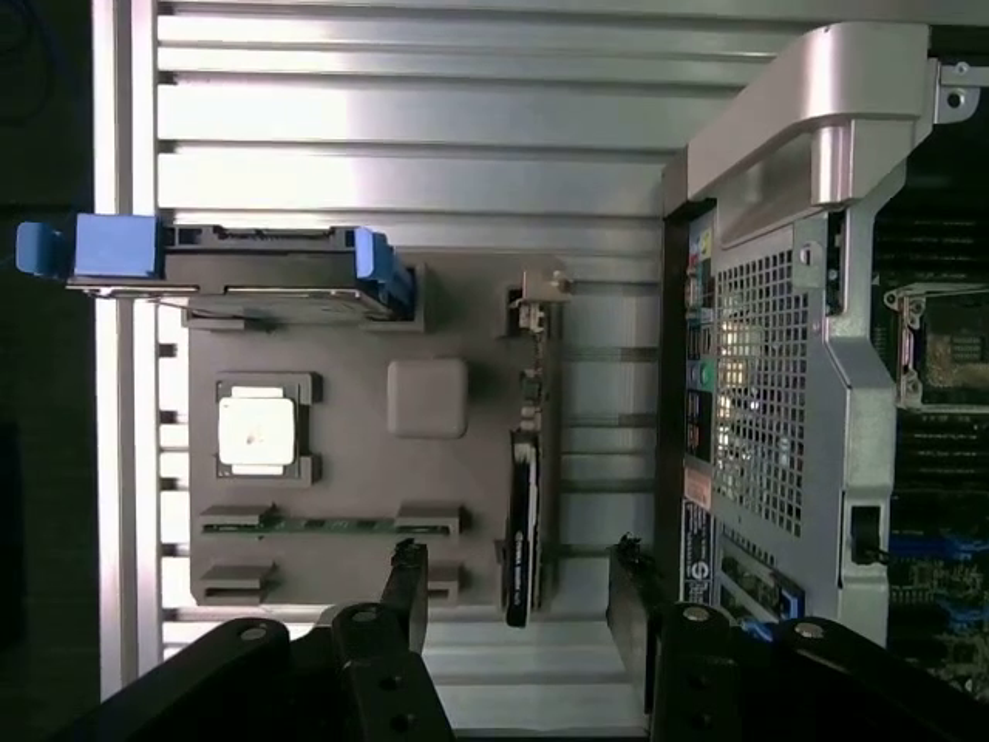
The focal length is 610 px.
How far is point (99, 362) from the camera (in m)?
0.36
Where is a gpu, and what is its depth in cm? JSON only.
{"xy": [524, 464], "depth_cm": 28.5}
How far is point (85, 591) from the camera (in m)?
1.19
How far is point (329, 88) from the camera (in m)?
0.36
